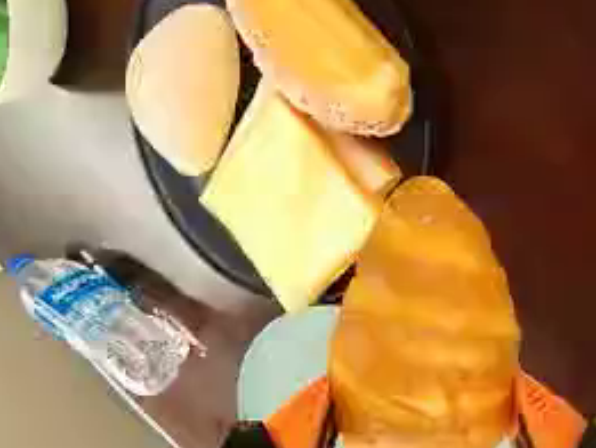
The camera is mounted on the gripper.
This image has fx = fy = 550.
From the camera's point of view, is the spot at column 158, row 60 or the spot at column 266, row 307 farther away?
Answer:
the spot at column 266, row 307
What depth does the camera see the spot at column 138, row 35 at?
Answer:
465 mm
Is the distance from the camera to the spot at column 65, row 398 greater than the distance to the spot at column 325, row 120?
Answer:
yes
How far is the spot at column 339, row 99 from where the picture was taken?
Answer:
317 mm
Tell me the distance between the camera and the spot at column 428, row 106.
Answer:
342 mm
Length of the straight line joining the spot at column 428, row 106 and the spot at column 138, row 35?
Answer:
239 mm
